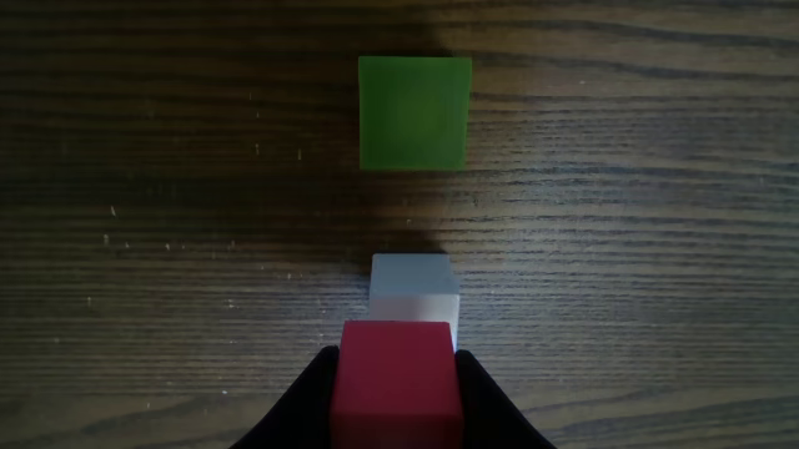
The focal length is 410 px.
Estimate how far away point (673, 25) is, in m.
0.112
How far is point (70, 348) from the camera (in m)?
0.152
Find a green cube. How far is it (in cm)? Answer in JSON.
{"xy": [415, 87], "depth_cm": 9.7}
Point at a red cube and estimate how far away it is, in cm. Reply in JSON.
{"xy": [395, 407], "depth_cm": 7.7}
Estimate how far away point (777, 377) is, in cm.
15.9
